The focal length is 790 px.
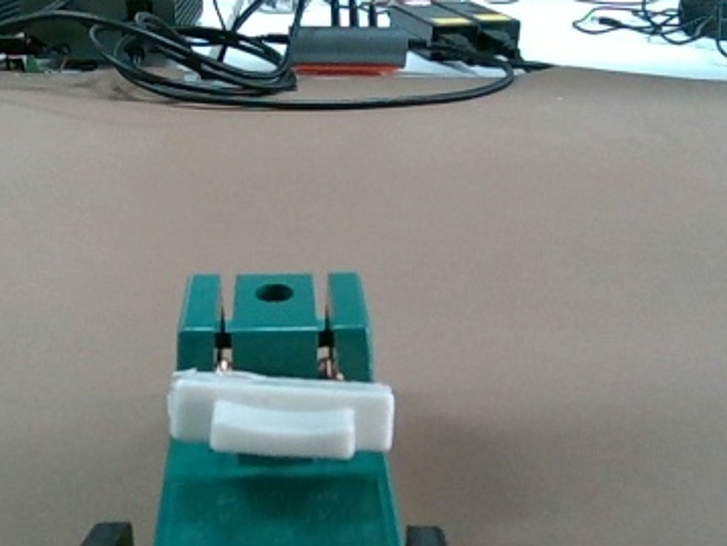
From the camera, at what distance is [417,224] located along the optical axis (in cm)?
34.0

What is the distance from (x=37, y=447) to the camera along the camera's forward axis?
198 mm

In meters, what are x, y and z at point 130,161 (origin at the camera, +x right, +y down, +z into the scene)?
(-0.119, -0.057, 0.400)

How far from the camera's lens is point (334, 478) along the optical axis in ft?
0.478

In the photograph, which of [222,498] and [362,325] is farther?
[362,325]

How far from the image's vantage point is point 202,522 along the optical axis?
0.135m

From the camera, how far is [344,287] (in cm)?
18.1

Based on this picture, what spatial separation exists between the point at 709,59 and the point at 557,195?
41.3cm

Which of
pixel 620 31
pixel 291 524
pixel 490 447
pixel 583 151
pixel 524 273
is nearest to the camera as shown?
pixel 291 524

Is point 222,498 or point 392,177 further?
point 392,177

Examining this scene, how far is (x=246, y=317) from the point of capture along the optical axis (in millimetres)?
167

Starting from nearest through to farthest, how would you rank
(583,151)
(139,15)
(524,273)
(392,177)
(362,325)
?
(362,325)
(524,273)
(392,177)
(583,151)
(139,15)

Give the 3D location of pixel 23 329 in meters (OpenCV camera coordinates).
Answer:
(-0.110, 0.018, 0.250)

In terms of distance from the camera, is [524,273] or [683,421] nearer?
[683,421]

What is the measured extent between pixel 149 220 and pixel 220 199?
0.037m

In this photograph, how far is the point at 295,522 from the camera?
0.136 metres

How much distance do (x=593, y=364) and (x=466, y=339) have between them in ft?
0.131

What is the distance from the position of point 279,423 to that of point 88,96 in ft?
1.457

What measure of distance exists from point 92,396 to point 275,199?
16.1 cm

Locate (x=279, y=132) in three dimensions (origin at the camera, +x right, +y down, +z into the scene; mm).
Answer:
(-49, -80, 452)

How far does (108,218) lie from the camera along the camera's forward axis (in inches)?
13.13

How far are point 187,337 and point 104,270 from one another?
0.464ft

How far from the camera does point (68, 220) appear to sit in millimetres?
330
